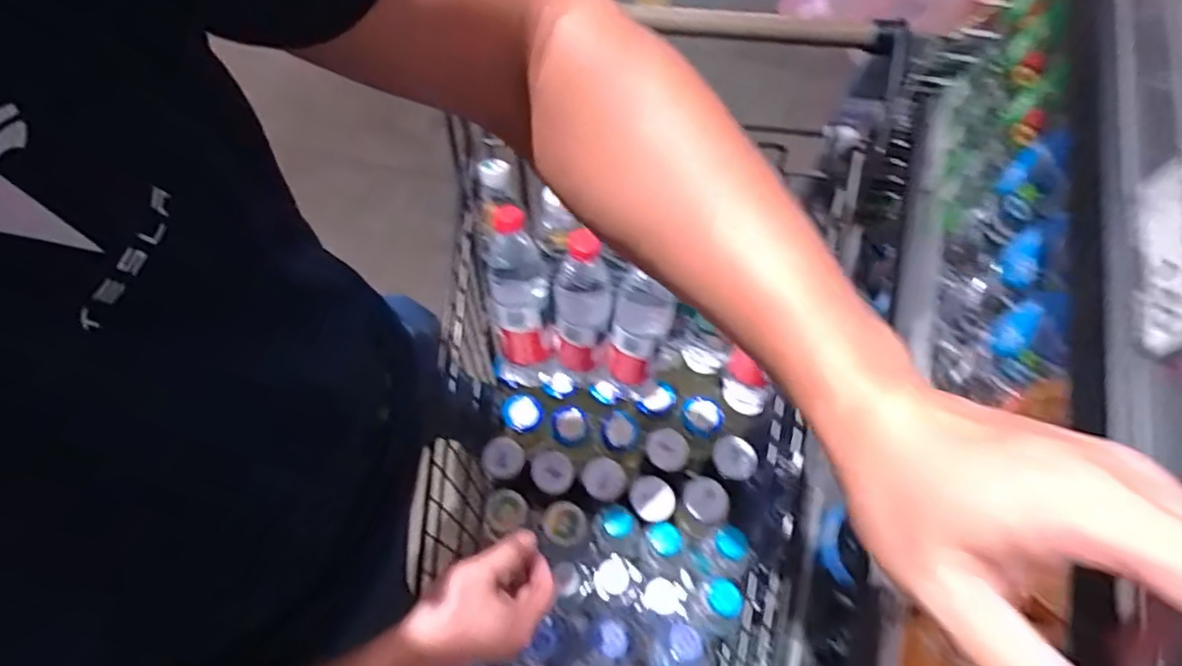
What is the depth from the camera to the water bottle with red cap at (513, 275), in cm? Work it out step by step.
Edges: (510, 203), (525, 366)
Real size across the line of sight ≈ 18.9 cm
Size in the image = √((525 − 510)² + (366 − 203)²) = 164 px
Focal length ≈ 630 px
Depth = focal length × real size ÷ size in the image = 630 × 18.9 ÷ 164 = 72.6 cm
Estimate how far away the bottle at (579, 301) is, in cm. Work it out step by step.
Edges: (583, 227), (583, 374)
Real size across the line of sight ≈ 17.0 cm
Size in the image = 374 − 227 = 147 px
Depth = focal length × real size ÷ size in the image = 630 × 17.0 ÷ 147 = 72.9 cm
